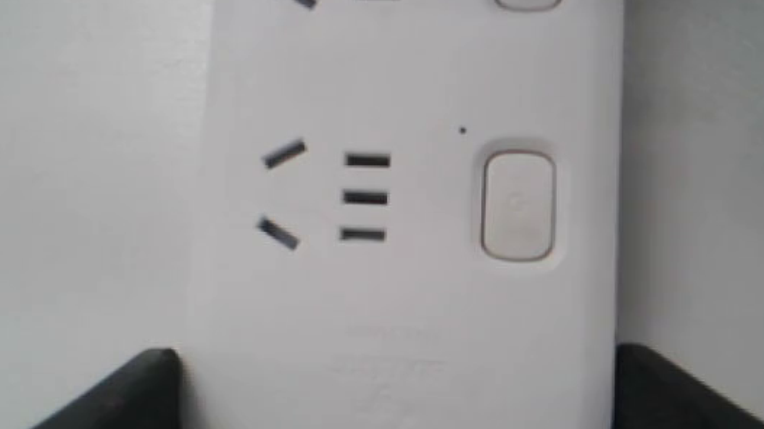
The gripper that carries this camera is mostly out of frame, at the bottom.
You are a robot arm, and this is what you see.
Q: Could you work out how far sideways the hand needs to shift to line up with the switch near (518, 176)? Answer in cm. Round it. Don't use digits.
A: right by two centimetres
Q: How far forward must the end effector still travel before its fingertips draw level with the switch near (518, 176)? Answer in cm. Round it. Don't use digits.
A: one centimetre
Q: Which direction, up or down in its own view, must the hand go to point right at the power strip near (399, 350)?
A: up
